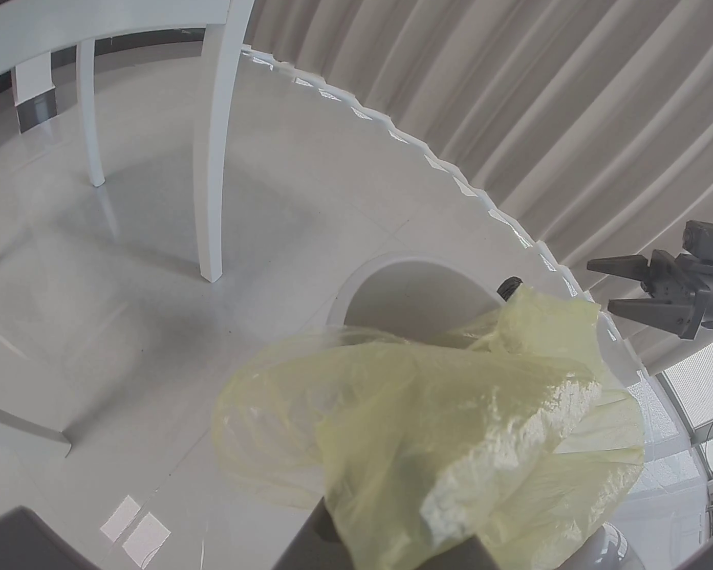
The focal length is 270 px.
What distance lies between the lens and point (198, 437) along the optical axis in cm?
28.1

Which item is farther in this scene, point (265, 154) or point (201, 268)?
point (265, 154)

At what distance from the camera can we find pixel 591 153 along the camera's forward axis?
0.785m

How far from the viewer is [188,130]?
0.628m

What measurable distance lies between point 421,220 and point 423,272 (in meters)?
0.567

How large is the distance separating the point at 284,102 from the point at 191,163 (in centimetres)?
62.7

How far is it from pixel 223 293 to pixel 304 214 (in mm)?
274

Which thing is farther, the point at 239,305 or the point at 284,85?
the point at 284,85

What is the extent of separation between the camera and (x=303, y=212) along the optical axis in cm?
59.8

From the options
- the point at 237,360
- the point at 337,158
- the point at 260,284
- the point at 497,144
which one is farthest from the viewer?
the point at 497,144

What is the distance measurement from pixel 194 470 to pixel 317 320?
0.956 ft

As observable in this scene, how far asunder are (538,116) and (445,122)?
41.9cm

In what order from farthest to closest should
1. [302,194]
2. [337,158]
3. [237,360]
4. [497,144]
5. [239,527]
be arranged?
[497,144]
[337,158]
[302,194]
[237,360]
[239,527]

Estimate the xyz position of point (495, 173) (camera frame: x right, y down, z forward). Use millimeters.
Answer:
(629, -524, 1077)

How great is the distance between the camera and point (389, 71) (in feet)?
3.393

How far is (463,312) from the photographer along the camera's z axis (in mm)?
294

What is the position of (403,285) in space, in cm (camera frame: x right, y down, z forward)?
(4.8, 0.1, 27.3)

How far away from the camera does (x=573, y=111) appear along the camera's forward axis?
735 mm

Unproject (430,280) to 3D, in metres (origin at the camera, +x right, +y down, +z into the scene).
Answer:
(0.078, -0.005, 0.276)

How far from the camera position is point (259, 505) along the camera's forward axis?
25.7cm

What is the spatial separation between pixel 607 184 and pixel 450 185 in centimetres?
72.3

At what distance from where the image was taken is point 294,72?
1.244m

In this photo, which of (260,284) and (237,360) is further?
(260,284)
